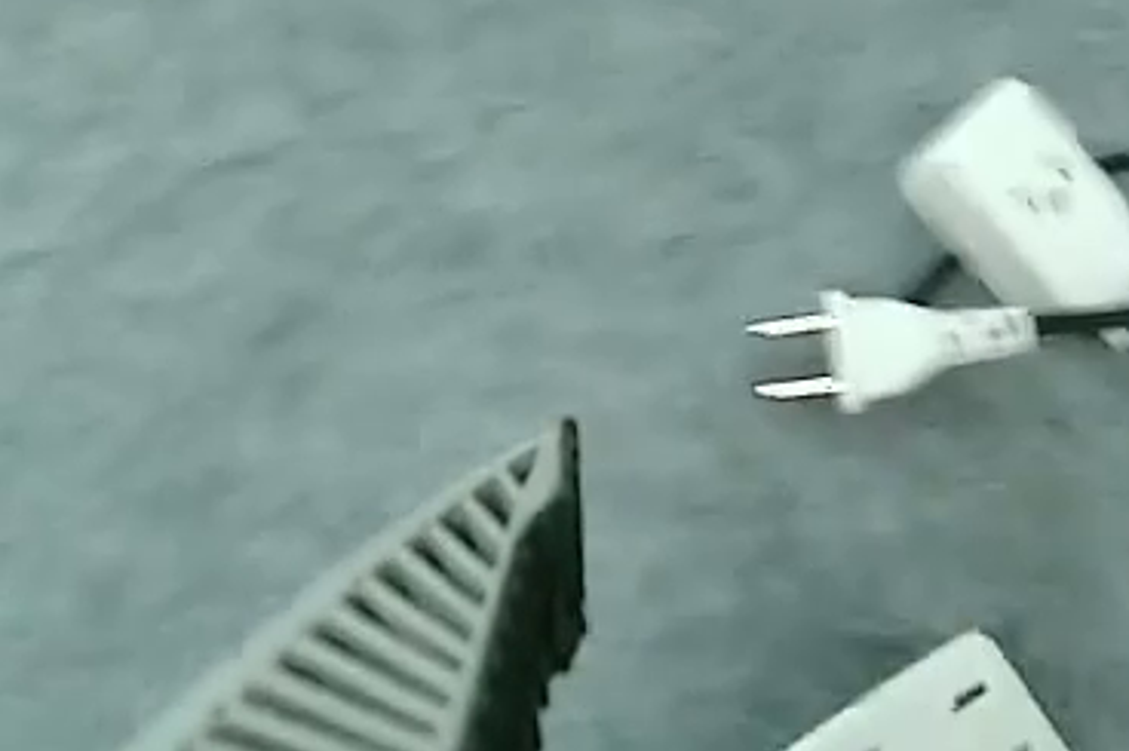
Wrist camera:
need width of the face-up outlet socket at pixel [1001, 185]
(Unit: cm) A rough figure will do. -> 5 cm
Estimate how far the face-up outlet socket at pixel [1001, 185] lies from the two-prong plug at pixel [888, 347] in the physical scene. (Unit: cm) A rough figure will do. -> 4 cm
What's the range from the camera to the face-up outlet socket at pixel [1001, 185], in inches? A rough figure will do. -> 11 in
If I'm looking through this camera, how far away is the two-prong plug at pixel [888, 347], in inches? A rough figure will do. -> 10 in
